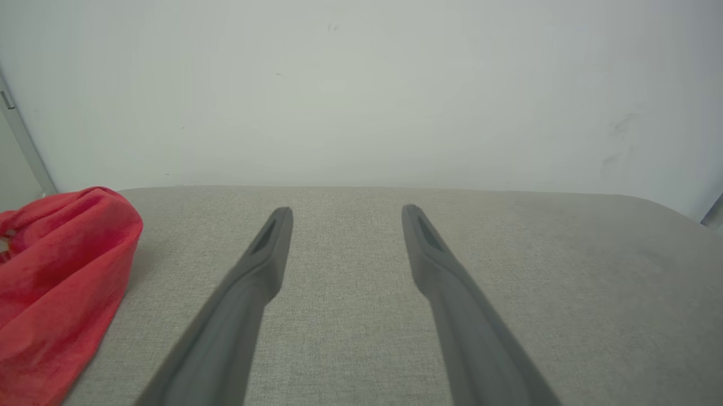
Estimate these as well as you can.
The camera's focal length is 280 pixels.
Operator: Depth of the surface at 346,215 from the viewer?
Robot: 38.4 centimetres
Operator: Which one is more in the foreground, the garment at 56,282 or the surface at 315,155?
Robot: the garment at 56,282
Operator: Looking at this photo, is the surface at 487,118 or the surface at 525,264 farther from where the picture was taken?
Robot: the surface at 487,118
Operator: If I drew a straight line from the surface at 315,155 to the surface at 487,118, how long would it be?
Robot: 39.8 centimetres
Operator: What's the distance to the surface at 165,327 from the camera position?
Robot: 22.2 centimetres
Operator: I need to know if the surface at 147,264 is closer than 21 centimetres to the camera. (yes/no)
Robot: no
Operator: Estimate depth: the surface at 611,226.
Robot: 41.4 centimetres
